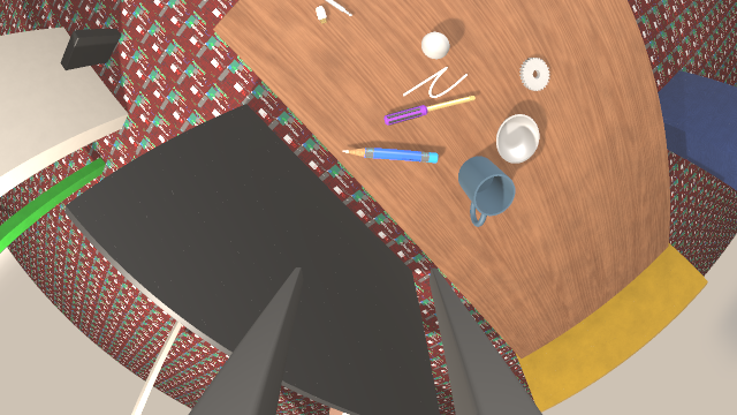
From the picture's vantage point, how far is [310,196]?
3.631 ft

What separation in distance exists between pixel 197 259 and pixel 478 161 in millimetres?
554

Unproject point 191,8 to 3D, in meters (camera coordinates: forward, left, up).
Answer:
(0.880, 0.773, 0.869)

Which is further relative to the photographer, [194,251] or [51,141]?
[51,141]

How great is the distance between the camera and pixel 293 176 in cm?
108.4

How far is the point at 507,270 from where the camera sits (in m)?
0.573

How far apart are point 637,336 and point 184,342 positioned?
2.921 m

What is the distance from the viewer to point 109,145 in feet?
3.756

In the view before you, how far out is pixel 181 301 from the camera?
0.419 m

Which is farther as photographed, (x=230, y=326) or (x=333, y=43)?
(x=230, y=326)

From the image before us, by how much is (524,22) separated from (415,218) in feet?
1.265

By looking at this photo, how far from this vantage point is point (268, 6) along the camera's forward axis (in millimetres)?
330

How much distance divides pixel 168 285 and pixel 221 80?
3.224ft

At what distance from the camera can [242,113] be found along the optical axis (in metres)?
1.032

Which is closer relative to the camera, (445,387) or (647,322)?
(647,322)

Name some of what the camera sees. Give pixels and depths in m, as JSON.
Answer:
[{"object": "bowl", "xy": [517, 138], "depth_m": 0.430}, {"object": "mug", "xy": [489, 193], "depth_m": 0.459}, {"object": "ball", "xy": [435, 45], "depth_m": 0.333}, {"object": "marker", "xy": [395, 155], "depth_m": 0.431}, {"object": "plug", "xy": [321, 14], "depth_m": 0.336}, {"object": "screwdriver", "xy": [420, 111], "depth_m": 0.399}]

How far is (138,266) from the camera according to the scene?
37.9 centimetres

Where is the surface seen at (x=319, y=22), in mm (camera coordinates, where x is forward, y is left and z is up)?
(348, 70, 263)
